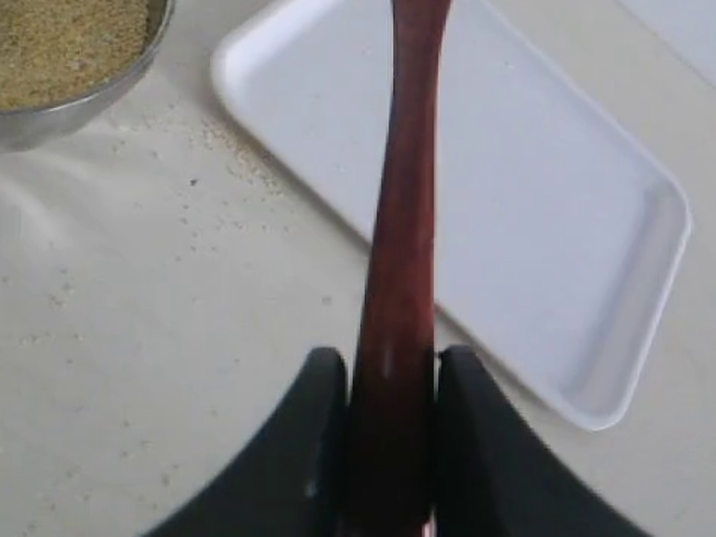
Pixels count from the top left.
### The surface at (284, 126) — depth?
About 35.3 cm

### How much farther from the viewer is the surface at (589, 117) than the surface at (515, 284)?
About 8.2 cm

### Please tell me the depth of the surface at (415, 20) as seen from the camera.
About 12.4 cm

